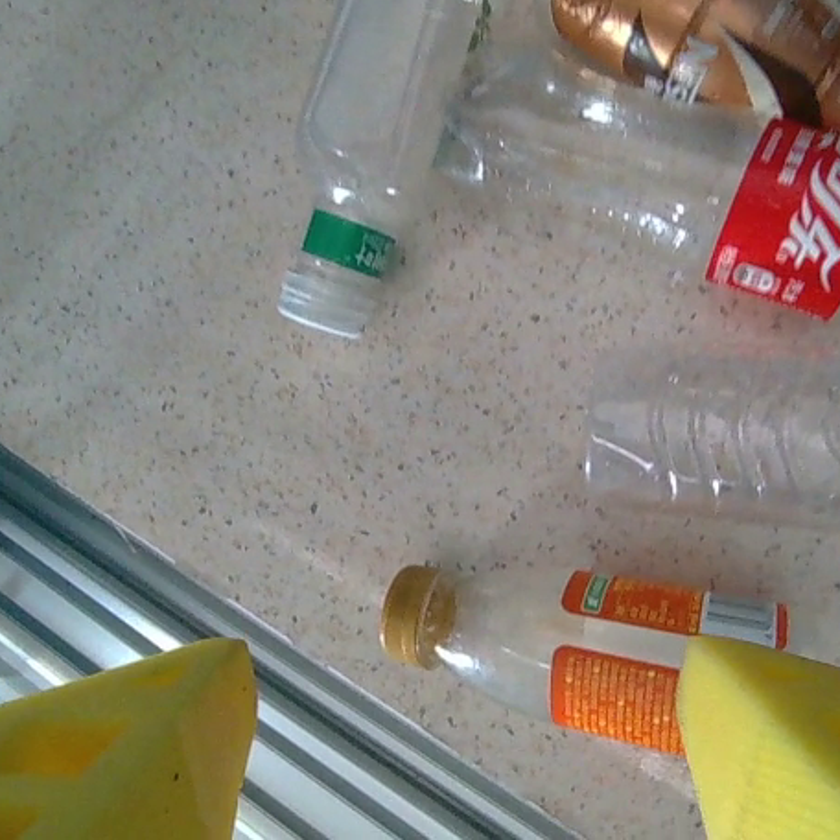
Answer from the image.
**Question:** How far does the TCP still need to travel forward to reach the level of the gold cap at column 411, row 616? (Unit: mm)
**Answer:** Approximately 148 mm.

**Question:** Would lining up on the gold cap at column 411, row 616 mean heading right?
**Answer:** No.

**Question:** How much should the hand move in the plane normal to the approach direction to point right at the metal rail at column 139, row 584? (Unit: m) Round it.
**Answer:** It's 0.17 m left and 0.18 m down.

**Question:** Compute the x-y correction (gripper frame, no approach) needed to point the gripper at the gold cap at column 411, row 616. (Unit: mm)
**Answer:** You'd move 19 mm left and 126 mm down.

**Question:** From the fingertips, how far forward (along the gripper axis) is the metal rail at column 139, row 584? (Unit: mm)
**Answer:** 225 mm from the fingertips.

